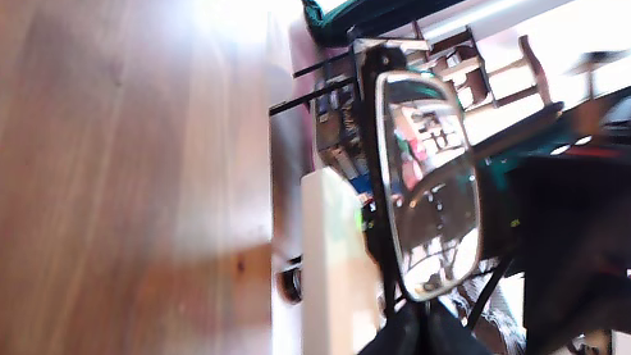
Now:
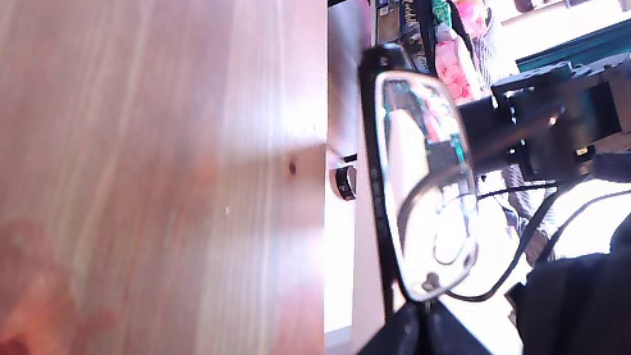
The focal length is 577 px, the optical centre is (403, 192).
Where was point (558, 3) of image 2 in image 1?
[487, 104]
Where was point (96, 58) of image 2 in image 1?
[67, 178]
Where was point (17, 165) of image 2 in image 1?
[1, 273]
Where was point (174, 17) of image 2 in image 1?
[134, 139]
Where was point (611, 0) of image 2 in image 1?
[533, 100]
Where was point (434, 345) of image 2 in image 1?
on the gripper
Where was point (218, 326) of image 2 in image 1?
out of view
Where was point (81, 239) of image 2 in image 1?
[54, 336]
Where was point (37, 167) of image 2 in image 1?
[18, 274]
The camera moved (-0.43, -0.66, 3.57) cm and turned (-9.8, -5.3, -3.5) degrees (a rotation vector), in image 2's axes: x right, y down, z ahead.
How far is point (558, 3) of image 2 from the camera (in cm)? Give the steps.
In image 1: (487, 104)
Lens distortion: small
With the camera's turn undone = (487, 104) rotated by (9.8, 5.3, 3.5) degrees = (556, 4)
Parallax in x = 556 - 558 = -2 px, too small to triangulate
Depth by eye ≈ 359.0 cm
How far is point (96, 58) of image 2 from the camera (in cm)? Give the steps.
In image 1: (67, 178)
Lens distortion: small
With the camera's turn undone = (67, 178) rotated by (9.8, 5.3, 3.5) degrees = (133, 62)
Parallax in x = 133 - 96 = 37 px
Pixels from centre = 133 - 403 = -270 px
Depth = (focal length * move right - pixels from centre * move ahead) / parallax = (577 * (-0.43) - (-270) * 3.57) / 37 = (-248.11 - (-963.9)) / 37 = 715.79 / 37 = 19.3 cm
